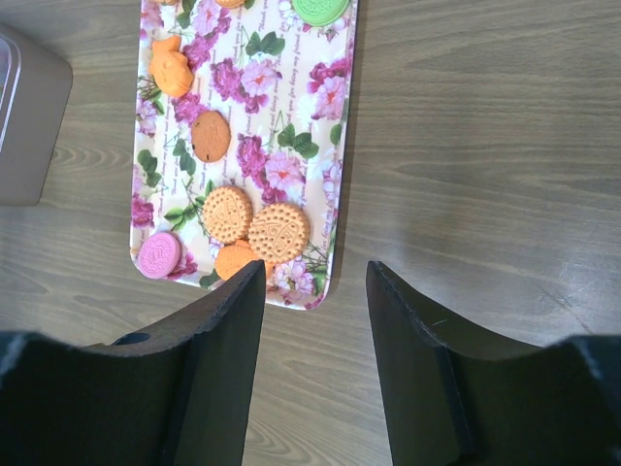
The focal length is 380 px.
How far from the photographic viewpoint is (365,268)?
0.283 m

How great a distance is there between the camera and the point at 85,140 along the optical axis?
414 millimetres

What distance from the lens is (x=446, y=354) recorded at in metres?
0.065

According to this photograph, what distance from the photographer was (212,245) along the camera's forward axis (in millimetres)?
339

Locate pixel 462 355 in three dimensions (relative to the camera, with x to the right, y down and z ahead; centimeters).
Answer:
(2.4, 1.9, 6.1)

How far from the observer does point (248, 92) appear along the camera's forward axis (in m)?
0.313

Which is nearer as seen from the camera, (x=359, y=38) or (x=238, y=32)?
(x=359, y=38)

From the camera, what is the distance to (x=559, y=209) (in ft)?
0.752

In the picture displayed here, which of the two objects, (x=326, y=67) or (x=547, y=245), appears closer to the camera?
(x=547, y=245)

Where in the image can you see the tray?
[292,165]

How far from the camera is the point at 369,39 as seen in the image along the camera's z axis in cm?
27.3

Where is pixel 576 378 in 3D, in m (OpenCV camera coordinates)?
(0.024, 0.013, 0.035)

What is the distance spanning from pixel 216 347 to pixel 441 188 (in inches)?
8.36

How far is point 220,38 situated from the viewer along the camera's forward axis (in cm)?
32.2

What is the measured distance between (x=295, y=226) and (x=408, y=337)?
207 mm

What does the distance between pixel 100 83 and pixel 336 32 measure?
0.892ft

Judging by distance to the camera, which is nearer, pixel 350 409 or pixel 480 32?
pixel 480 32

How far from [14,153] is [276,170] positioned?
0.315 meters
